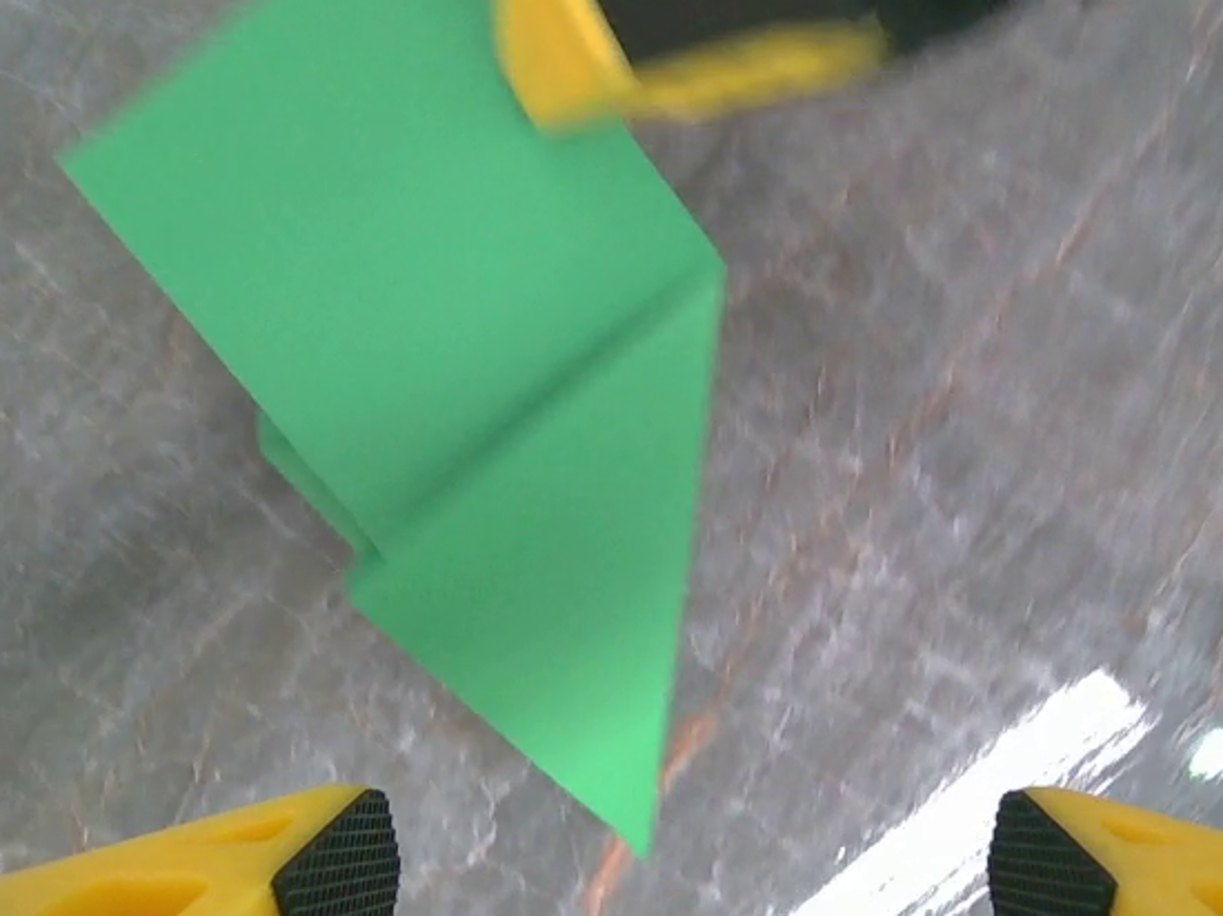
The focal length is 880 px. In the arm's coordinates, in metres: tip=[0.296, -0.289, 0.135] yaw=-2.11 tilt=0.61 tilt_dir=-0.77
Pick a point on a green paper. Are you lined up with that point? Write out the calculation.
Green paper: at (425, 301)
Going straight down, the gripper lands at: (630, 730)
Error right in the picture ~ -0.040 m
Error up in the picture ~ 0.082 m
Picture right, in the arm's axes = (cos(yaw), sin(yaw)) = (cos(-2.11), sin(-2.11)) = (-0.513, -0.858)
Picture up, in the arm's axes = (-sin(yaw), cos(yaw)) = (0.858, -0.513)
Move = error right * picture right + error up * picture up = -0.040 * (-0.513, -0.858) + 0.082 * (0.858, -0.513) = (0.091, -0.008) m
Goal = tip + move = (0.296, -0.289) + (0.091, -0.008) = (0.387, -0.297) m
Distance to move = sqrt(0.091**2 + (-0.008)**2) = 0.091 m
Lined up (within 0.02 m)? 0.091 >= 0.02, so no
